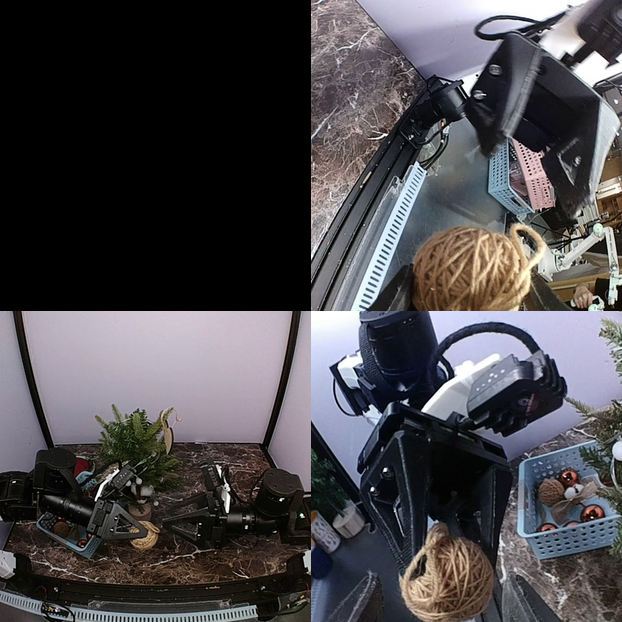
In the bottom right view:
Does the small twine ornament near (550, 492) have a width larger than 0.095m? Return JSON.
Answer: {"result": false}
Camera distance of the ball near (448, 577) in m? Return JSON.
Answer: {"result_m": 0.122}
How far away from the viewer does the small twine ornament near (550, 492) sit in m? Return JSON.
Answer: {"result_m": 0.497}
